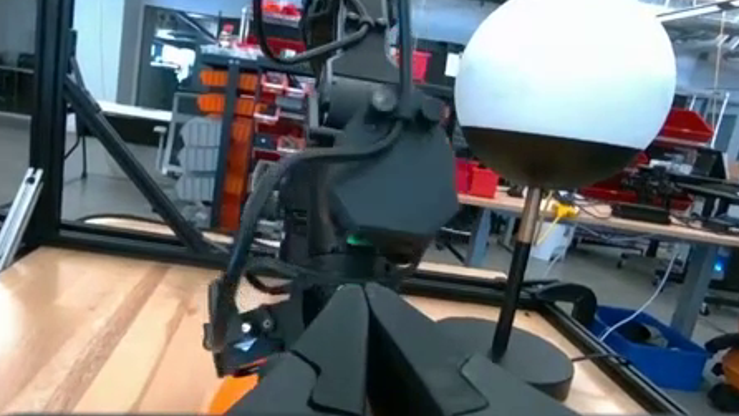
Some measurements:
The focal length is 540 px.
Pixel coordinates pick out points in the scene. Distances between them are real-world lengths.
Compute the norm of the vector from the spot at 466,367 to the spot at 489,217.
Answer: 272 cm.
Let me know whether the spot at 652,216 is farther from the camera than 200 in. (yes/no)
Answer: No.
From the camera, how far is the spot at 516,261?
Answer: 59 cm.
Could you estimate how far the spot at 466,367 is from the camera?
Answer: 7 cm.
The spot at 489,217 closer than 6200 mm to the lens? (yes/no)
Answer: Yes.
